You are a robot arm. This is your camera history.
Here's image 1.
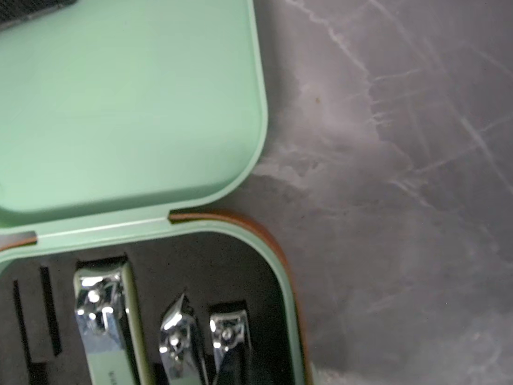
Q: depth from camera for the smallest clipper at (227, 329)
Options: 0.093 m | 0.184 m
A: 0.093 m
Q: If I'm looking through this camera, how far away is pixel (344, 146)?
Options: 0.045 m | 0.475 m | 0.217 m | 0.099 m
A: 0.099 m
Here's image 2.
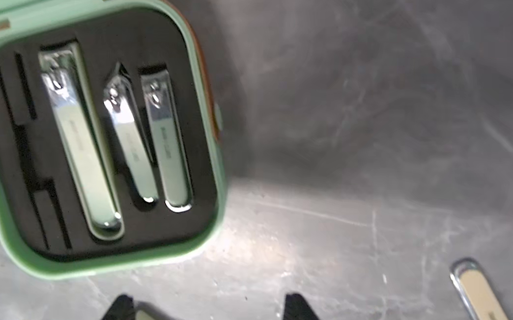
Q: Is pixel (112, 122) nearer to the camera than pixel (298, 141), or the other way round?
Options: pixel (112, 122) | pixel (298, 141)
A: pixel (112, 122)
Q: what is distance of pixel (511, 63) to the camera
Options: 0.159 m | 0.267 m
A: 0.159 m
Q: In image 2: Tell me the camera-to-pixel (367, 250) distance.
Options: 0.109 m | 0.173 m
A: 0.173 m
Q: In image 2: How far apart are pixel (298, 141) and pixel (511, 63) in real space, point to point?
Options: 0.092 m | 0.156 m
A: 0.092 m
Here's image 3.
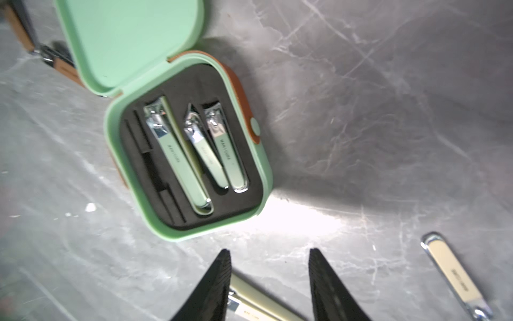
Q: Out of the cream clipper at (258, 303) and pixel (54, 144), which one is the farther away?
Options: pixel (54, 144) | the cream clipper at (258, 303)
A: pixel (54, 144)
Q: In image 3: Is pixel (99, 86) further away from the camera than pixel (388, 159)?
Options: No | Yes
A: Yes
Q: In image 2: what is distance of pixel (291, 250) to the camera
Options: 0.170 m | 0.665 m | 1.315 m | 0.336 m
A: 0.170 m
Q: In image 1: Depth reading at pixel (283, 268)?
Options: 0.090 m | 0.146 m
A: 0.090 m
